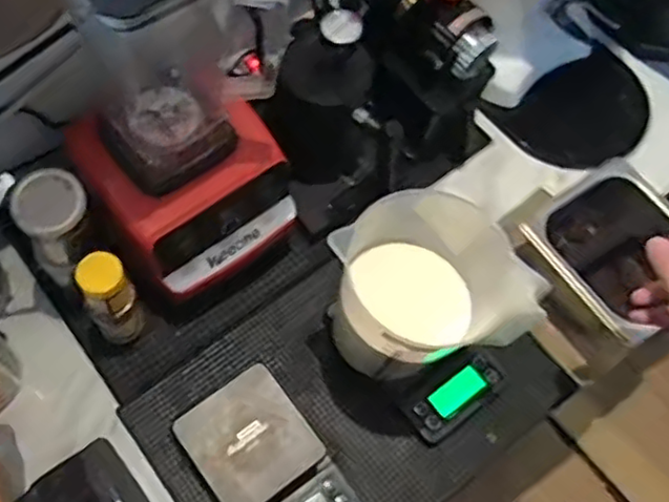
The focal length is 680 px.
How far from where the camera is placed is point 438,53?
775mm

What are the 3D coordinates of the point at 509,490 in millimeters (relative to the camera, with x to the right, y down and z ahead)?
(372, 528, 1569)

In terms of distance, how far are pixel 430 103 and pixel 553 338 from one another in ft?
1.017

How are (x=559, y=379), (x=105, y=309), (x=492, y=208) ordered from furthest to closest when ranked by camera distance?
(x=492, y=208) → (x=559, y=379) → (x=105, y=309)

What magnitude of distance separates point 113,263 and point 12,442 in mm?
251

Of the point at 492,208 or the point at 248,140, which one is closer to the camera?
the point at 248,140

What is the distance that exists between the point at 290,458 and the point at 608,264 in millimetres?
460

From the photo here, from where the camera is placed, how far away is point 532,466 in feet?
5.098

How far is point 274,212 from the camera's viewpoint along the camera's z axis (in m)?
0.763

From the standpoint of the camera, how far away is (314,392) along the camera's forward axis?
0.789 meters

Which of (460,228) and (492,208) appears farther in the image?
(492,208)

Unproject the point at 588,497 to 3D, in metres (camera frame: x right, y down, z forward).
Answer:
(0.521, 0.521, 1.534)

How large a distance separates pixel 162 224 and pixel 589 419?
1135 mm

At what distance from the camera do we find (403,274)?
67.9 cm

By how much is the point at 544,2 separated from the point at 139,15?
560 millimetres

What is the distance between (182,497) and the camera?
709 millimetres

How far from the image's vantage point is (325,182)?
85.2 cm

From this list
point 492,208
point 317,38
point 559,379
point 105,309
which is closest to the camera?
point 105,309

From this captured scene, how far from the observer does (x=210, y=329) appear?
807 millimetres

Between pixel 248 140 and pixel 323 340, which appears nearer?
pixel 248 140

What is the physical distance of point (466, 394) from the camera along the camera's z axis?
0.791m

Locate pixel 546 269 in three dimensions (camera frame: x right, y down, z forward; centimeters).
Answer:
(22.6, 2.1, 79.6)

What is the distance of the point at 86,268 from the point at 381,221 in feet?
1.267
